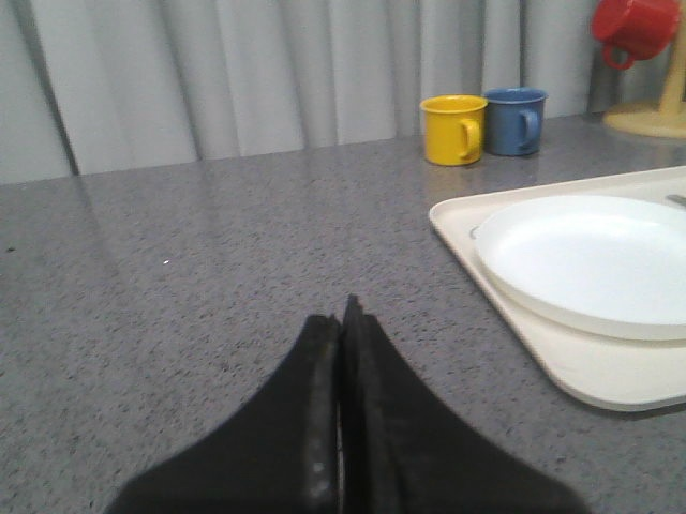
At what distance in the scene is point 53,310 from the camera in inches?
15.88

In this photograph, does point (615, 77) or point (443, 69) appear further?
point (615, 77)

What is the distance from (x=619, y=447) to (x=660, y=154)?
46.4cm

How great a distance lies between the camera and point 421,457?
6.6cm

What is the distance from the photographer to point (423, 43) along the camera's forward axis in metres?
0.697

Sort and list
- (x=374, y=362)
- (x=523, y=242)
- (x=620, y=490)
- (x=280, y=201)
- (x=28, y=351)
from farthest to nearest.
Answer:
(x=280, y=201), (x=523, y=242), (x=28, y=351), (x=620, y=490), (x=374, y=362)

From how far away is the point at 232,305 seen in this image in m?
0.389

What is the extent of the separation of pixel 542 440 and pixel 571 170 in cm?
39.7

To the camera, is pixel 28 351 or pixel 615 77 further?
pixel 615 77

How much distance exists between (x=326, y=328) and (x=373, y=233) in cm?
37.0

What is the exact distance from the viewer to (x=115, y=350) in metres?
0.353

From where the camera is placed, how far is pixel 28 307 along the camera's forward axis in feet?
1.343

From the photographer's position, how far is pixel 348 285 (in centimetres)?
40.2

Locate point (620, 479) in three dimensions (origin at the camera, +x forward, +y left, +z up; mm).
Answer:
(240, -125, -111)

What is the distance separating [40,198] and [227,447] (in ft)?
2.162

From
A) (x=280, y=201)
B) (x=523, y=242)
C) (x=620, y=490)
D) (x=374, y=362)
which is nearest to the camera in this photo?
(x=374, y=362)

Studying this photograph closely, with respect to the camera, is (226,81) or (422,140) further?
(422,140)

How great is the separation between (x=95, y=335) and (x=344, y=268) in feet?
0.616

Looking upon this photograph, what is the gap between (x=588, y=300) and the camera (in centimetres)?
35.9

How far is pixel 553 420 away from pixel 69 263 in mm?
408

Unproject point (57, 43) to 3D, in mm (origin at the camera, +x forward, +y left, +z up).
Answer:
(615, 332, 220)

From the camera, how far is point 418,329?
0.348 metres

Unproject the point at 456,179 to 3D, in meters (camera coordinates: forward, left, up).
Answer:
(0.587, -0.125, 0.060)
